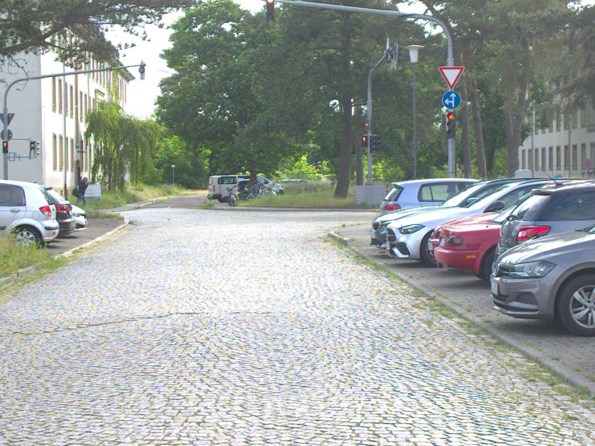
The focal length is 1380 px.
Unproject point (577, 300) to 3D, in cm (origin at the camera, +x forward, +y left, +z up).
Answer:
(1341, -272, -75)

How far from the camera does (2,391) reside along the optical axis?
9892mm

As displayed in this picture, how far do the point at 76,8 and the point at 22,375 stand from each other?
1377 inches

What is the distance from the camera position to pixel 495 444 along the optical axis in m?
7.94

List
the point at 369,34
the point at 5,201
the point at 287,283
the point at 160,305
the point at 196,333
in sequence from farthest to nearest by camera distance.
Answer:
the point at 369,34, the point at 5,201, the point at 287,283, the point at 160,305, the point at 196,333

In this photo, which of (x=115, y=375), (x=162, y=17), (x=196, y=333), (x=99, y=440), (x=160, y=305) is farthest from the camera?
(x=162, y=17)

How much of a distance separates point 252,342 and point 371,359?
1401mm

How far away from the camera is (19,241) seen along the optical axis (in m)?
25.3

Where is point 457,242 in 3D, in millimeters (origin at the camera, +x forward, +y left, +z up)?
(19444, -2258, -274)

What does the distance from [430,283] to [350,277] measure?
144 cm

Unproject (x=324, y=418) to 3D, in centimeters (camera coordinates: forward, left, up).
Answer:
(852, -17, -120)

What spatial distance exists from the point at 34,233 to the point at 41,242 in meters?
0.23

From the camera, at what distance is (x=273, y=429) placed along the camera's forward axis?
819 centimetres

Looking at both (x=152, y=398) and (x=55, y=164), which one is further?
(x=55, y=164)

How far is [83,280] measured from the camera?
2070cm

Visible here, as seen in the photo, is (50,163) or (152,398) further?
(50,163)

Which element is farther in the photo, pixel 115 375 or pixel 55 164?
pixel 55 164

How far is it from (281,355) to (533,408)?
287 cm

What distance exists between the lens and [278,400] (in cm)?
930

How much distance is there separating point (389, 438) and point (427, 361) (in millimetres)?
3679

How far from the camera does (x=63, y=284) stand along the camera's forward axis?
20.2 metres

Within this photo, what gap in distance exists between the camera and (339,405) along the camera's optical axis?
30.0 ft

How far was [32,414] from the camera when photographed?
8.80 metres
